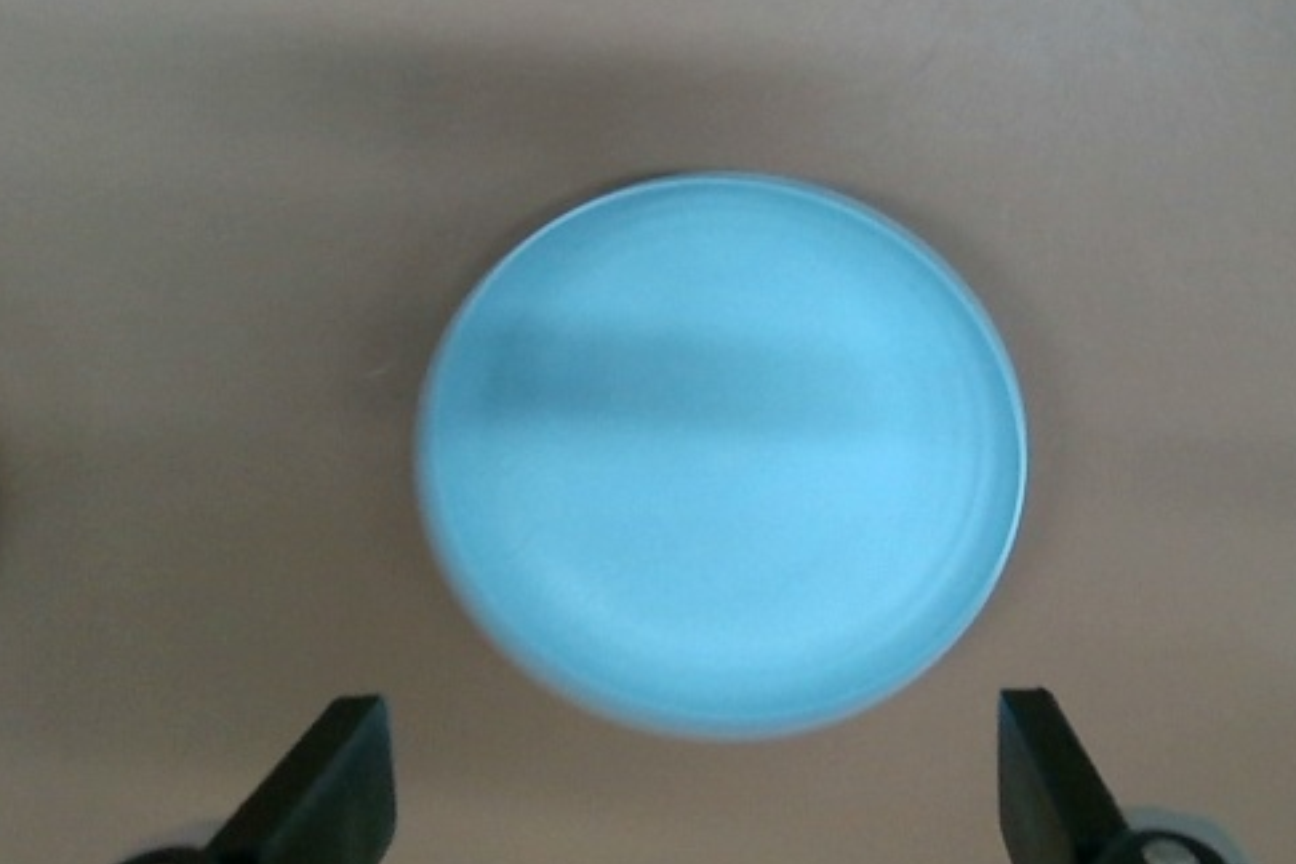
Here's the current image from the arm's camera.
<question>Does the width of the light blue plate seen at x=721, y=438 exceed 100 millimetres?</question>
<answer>Yep.</answer>
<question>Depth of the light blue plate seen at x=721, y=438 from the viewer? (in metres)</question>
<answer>0.357 metres.</answer>
